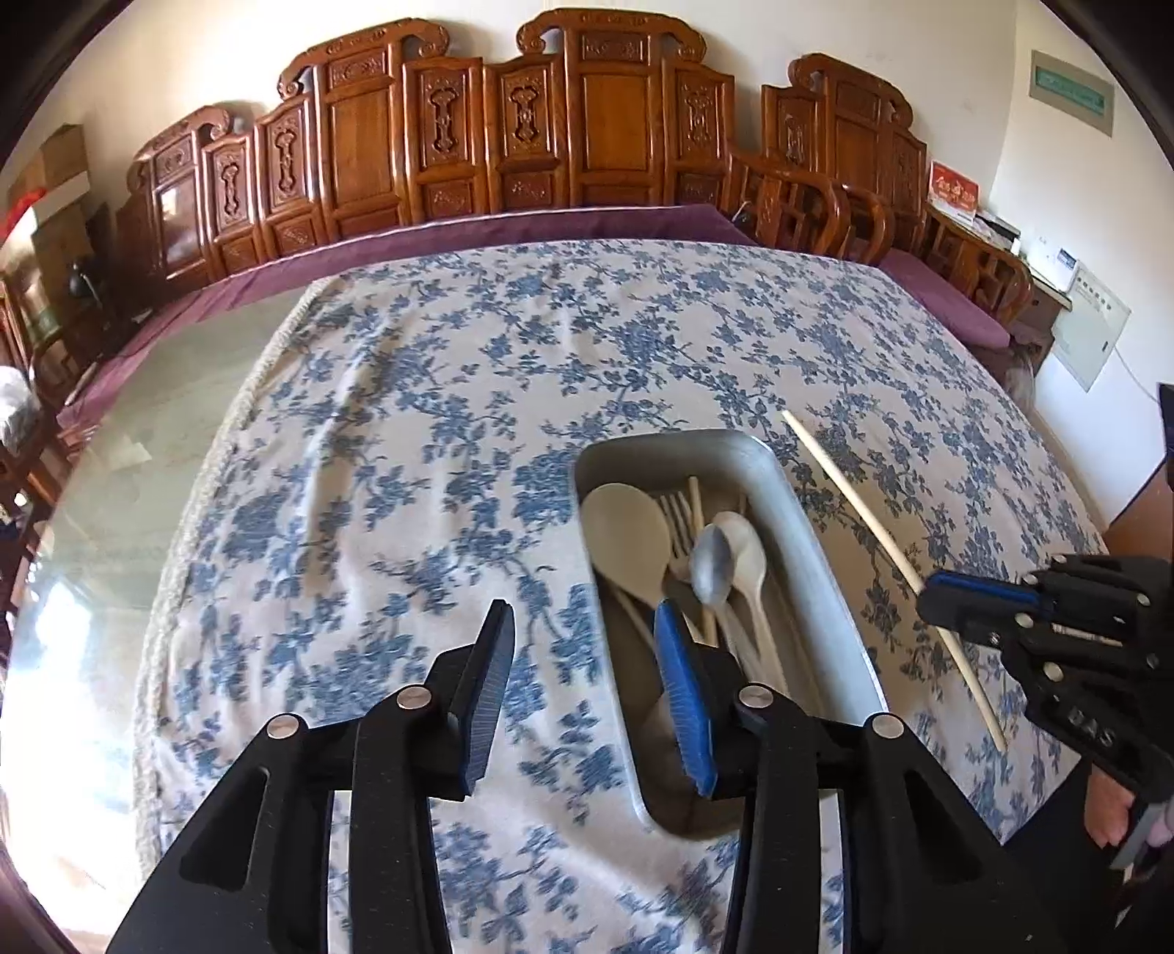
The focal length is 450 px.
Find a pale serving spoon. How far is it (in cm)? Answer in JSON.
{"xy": [631, 544], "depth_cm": 24.9}
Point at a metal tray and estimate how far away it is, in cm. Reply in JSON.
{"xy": [822, 580], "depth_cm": 21.2}
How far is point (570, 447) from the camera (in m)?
0.330
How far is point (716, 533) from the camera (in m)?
0.235
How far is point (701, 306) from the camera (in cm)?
47.2
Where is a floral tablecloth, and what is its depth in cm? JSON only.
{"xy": [439, 441], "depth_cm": 33.1}
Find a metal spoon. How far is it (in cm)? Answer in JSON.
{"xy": [713, 566], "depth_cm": 22.9}
